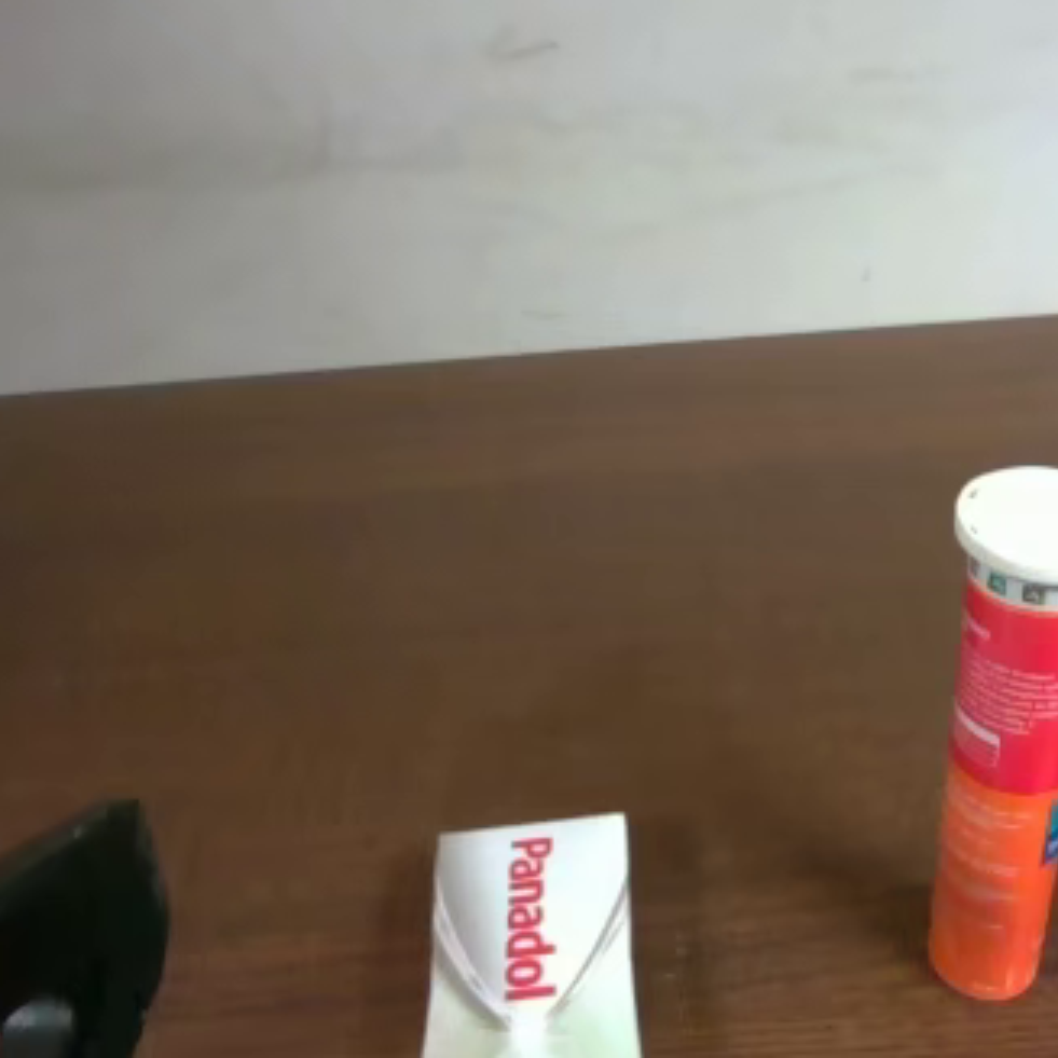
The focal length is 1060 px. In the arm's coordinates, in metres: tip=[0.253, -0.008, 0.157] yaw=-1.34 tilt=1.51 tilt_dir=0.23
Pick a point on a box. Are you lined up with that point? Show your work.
Box: at (532, 936)
Spot straight below the gripper: below the image
Offset right in the image ≈ -0.041 m
Offset up in the image ≈ 0.095 m
Image right, in the arm's axes = (cos(yaw), sin(yaw)) = (cos(-1.34), sin(-1.34)) = (0.229, -0.973)
Image up, in the arm's axes = (-sin(yaw), cos(yaw)) = (0.973, 0.229)
Move = offset right × image right + offset up × image up = -0.041 × (0.229, -0.973) + 0.095 × (0.973, 0.229) = (0.083, 0.062) m
New position = tip + move = (0.253, -0.008) + (0.083, 0.062) = (0.336, 0.054) m
Length of the move = √(0.083² + 0.062²) = 0.104 m
Lined up (within 0.02 m)? 0.104 ≥ 0.02, so no
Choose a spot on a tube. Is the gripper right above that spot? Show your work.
Tube: at (1030, 739)
Spot straight below the gripper: below the image
Offset right in the image ≈ 0.068 m
Offset up in the image ≈ 0.093 m
Image right, in the arm's axes = (cos(yaw), sin(yaw)) = (cos(-1.34), sin(-1.34)) = (0.229, -0.973)
Image up, in the arm's axes = (-sin(yaw), cos(yaw)) = (0.973, 0.229)
Move = offset right × image right + offset up × image up = 0.068 × (0.229, -0.973) + 0.093 × (0.973, 0.229) = (0.106, -0.045) m
New position = tip + move = (0.253, -0.008) + (0.106, -0.045) = (0.359, -0.053) m
Length of the move = √(0.106² + (-0.045)²) = 0.115 m
Lined up (within 0.02 m)? 0.115 ≥ 0.02, so no
